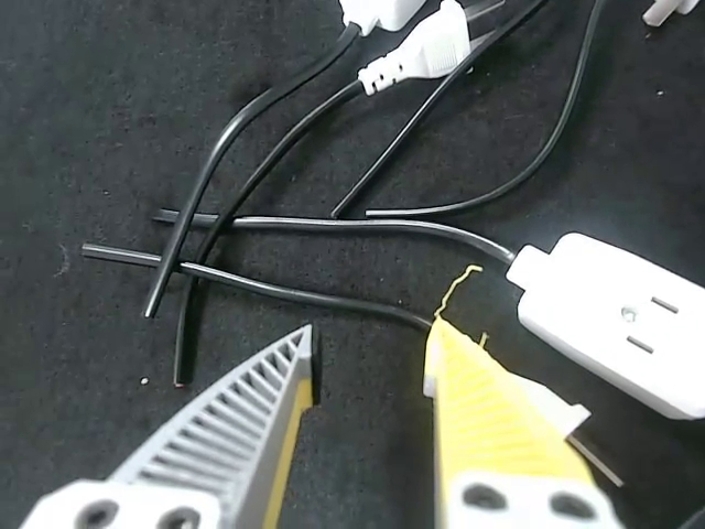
Give me the depth of the white outlet socket located at [622, 314]. In centimeters, please. Tell me briefly.
About 12.9 centimetres from the camera.
The spot at pixel [176, 258] — depth (centimeters)? Tell me briefly.
Depth: 16.9 centimetres.
how far apart the spot at pixel [565, 433] and the white outlet socket located at [622, 314]
In centimeters, please. Tell me briefly.
My estimate is 3.4 centimetres.
Estimate how far from the lens the spot at pixel [150, 106] is. In centimeters, please. Tell me briefly.
Around 20.7 centimetres.
From the camera, how far is the spot at pixel [565, 433] (centimeters)? Tell me briefly.
Approximately 12.5 centimetres.
